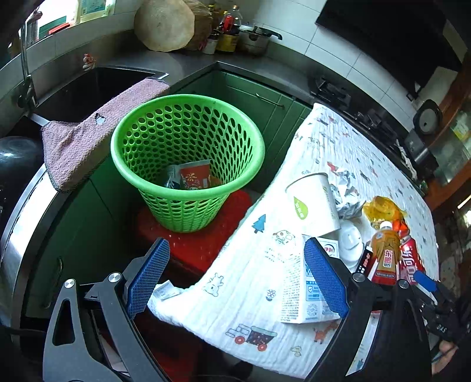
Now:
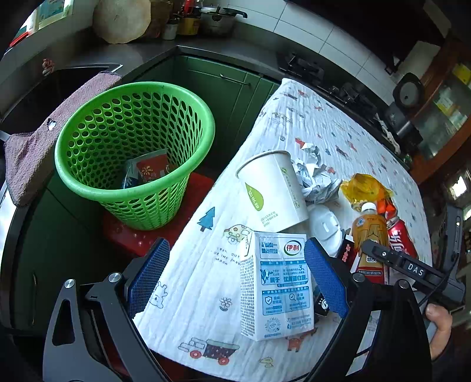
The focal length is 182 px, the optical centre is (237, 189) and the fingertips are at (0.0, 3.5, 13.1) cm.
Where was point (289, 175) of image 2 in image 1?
[328, 192]
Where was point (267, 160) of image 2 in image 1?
[312, 180]
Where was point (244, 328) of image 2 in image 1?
[286, 315]
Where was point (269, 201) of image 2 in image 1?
[312, 212]
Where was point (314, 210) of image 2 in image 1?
[342, 223]
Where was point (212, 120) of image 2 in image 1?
[262, 140]
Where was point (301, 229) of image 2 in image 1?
[332, 237]
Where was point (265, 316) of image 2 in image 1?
[307, 302]
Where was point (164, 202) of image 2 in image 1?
[202, 210]
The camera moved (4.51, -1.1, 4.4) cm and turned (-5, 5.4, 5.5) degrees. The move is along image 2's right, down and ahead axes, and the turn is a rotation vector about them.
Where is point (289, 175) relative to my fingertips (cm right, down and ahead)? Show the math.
Match in image 1: (328, 192)
Lens distortion: too large to triangulate
Depth: about 19.6 cm
Right of the camera: about 5.8 cm
Down from the camera: about -1.6 cm
Offset = (right, down, depth) - fingertips = (5.8, -1.6, 19.6) - (0.0, 3.5, 13.1) = (5.8, -5.1, 6.5) cm
Between the fingers? no
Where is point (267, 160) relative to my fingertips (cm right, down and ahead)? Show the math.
Match in image 1: (312, 180)
Lens distortion: too large to triangulate
Depth: about 19.3 cm
Right of the camera = (x - centre x) * depth / focal length = (267 - 237) * 19.3 / 182 = 3.2 cm
Down from the camera = (y - centre y) * depth / focal length = (160 - 189) * 19.3 / 182 = -3.1 cm
Offset = (right, down, depth) - fingertips = (3.2, -3.1, 19.3) - (0.0, 3.5, 13.1) = (3.2, -6.6, 6.2) cm
Between the fingers? no
